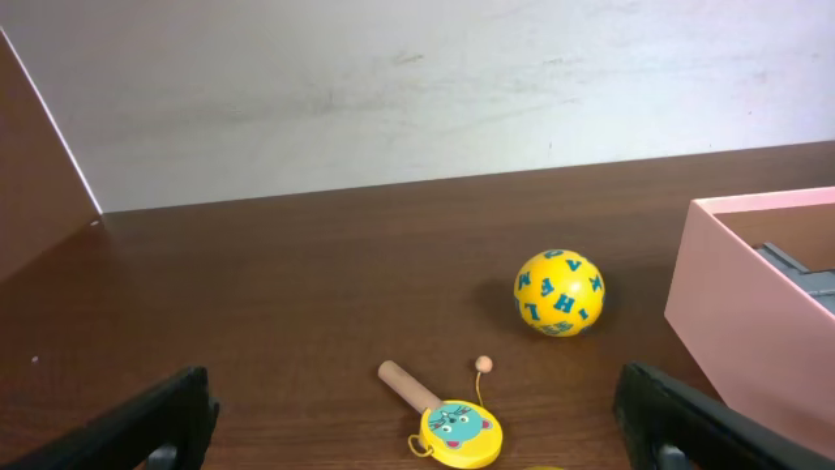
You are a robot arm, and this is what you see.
the yellow ball at x=557, y=289 - width	6.7 centimeters
the yellow ball at x=557, y=289 vs the yellow rattle drum at x=459, y=438 nearer	The yellow rattle drum
